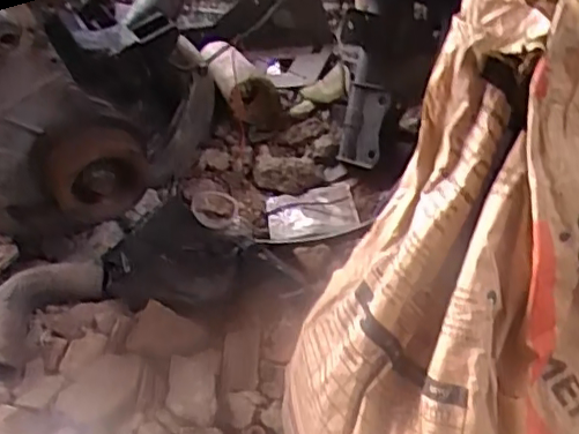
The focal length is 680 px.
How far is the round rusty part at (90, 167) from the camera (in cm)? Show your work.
Opposite edges: (43, 172), (148, 172)
Real size ≈ 13.7 cm
Size in the image = 148 − 43 = 105 px
Depth = focal length × real size / size in the image = 680 × 13.7 / 105 = 88.7 cm
